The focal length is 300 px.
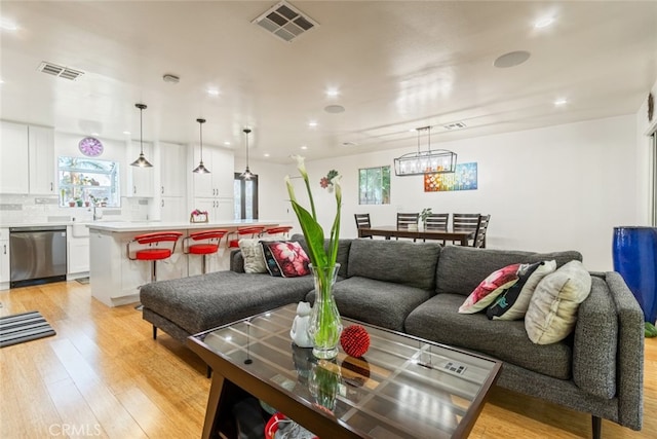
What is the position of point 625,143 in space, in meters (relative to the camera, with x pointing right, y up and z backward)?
(4.45, 1.14, -4.50)

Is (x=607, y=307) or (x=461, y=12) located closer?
(x=607, y=307)

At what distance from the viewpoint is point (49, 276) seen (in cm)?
477

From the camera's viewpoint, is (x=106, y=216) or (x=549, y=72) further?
(x=106, y=216)

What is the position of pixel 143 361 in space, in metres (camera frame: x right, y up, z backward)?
(-1.44, -1.10, -2.34)

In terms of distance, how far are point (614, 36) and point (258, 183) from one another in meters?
7.51

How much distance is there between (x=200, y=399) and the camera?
1.89 metres

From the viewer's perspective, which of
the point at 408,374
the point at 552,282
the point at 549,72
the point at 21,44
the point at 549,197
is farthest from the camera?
the point at 549,197

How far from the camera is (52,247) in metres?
4.77

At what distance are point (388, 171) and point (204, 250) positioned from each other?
4670 mm

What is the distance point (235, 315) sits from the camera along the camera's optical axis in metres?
2.24

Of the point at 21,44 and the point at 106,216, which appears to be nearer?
the point at 21,44

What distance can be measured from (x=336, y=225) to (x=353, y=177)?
6.59 m

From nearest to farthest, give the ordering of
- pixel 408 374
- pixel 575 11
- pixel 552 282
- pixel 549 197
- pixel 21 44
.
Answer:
pixel 408 374
pixel 552 282
pixel 575 11
pixel 21 44
pixel 549 197

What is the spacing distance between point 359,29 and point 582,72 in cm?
246

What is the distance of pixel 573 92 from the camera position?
11.7ft

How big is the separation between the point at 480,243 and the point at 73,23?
5561mm

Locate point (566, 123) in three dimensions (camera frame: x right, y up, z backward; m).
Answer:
(3.90, 1.57, -4.94)

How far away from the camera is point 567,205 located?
16.3ft

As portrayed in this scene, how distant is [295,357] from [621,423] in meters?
1.56

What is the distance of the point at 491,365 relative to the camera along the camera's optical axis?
1309mm

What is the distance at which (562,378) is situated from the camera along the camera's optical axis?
1535 millimetres

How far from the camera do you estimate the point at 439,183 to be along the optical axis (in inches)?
251
